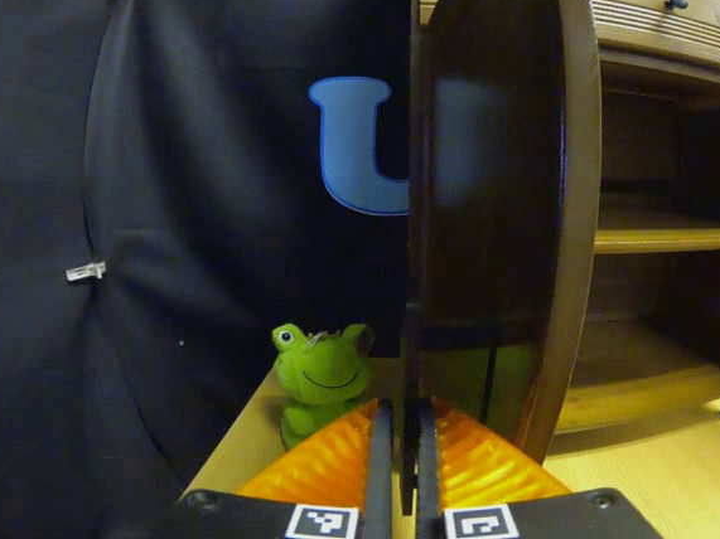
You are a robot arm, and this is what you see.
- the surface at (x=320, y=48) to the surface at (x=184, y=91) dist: 16.2 cm
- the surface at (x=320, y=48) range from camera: 34.9 cm
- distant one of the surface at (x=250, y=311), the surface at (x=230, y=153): The surface at (x=250, y=311)
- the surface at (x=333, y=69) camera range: 35.7 cm
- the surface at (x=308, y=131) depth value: 38.3 cm
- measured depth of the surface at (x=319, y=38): 34.5 cm
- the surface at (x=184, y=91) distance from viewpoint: 37.5 cm
